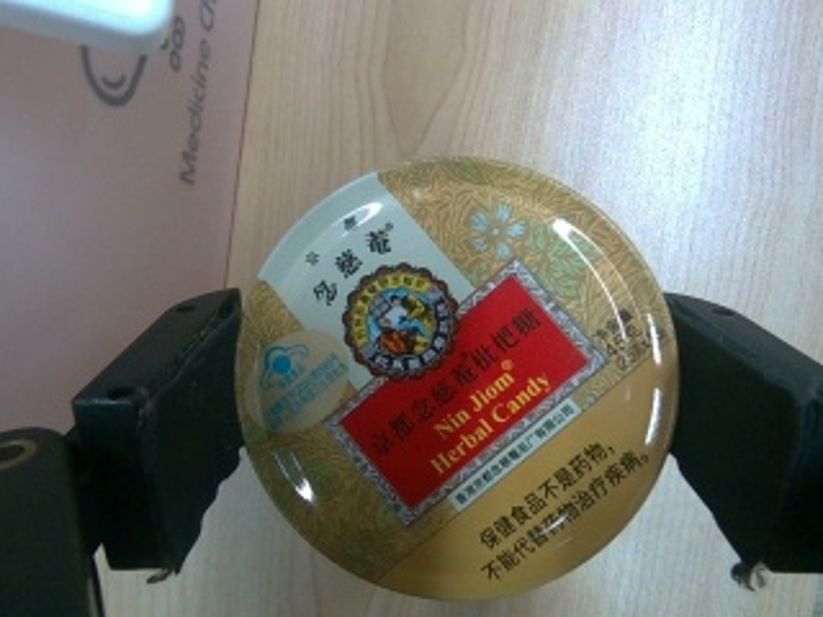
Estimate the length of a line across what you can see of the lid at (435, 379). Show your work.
Physical size ~ 6.6 cm
Edge pixels: (240, 379), (675, 379)
Size in the image = 675 - 240 = 435 px
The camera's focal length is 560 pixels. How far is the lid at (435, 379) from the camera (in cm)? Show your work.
Depth = focal length * physical size / size in the image = 560 * 6.6 / 435 = 8.5 cm
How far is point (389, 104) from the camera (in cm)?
16.3
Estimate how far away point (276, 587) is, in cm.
17.0
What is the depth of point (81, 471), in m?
0.07
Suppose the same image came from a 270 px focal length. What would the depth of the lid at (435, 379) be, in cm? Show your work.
Depth = focal length * physical size / size in the image = 270 * 6.6 / 435 = 4.1 cm
